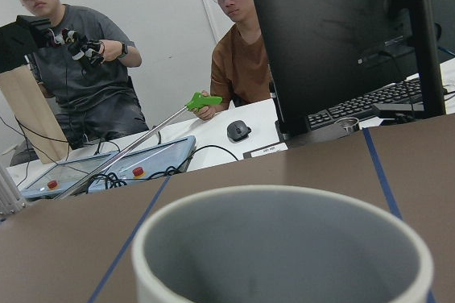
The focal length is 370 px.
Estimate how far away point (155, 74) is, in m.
2.681
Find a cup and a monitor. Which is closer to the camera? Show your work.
Cup: pixel (250, 260), depth ≈ 15.7 cm
Monitor: pixel (343, 20), depth ≈ 70.2 cm
Depths: 15.7 < 70.2
Answer: cup
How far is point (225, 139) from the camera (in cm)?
115.7
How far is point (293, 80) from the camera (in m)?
0.727
